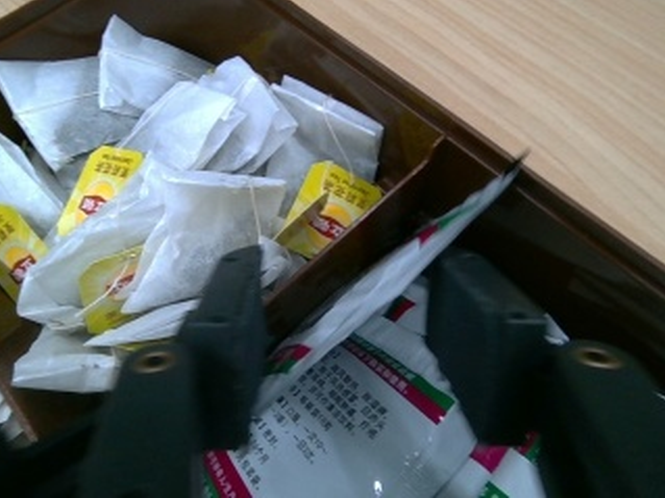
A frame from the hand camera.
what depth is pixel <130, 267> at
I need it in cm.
around 11.9 cm
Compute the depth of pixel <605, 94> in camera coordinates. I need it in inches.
around 8.1 in
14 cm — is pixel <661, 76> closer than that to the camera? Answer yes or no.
no
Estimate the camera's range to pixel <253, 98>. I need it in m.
around 0.135 m
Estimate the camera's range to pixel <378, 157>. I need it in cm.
around 14.9 cm
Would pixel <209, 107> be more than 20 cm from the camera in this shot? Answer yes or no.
no
